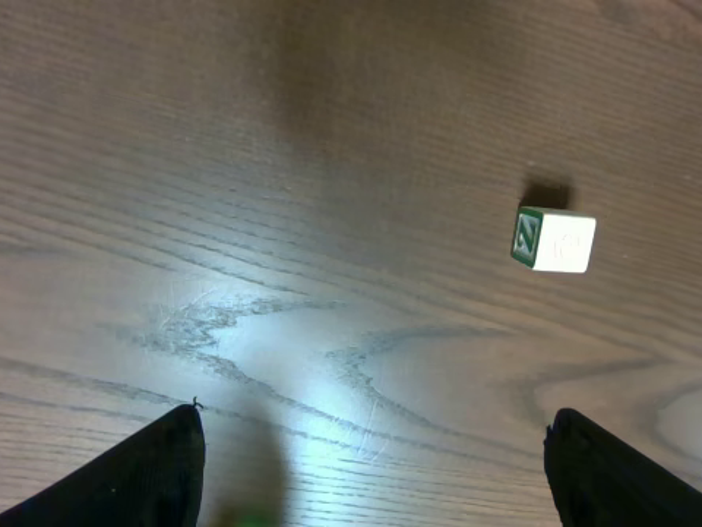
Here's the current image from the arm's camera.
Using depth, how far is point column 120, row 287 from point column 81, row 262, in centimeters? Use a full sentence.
The distance of point column 120, row 287 from point column 81, row 262 is about 2.2 centimeters.

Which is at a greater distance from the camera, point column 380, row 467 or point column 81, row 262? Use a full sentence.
Comparing point column 81, row 262 and point column 380, row 467, the more distant object is point column 380, row 467.

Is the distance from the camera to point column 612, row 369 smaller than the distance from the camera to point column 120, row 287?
nope

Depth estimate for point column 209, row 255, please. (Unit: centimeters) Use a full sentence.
Point column 209, row 255 appears at a camera distance of 25.1 centimeters.

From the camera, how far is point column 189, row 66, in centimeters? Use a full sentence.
Point column 189, row 66 lies at roughly 22.9 centimeters from the camera.

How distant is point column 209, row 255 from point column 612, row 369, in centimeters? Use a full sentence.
Point column 612, row 369 and point column 209, row 255 sit about 25.6 centimeters from each other.

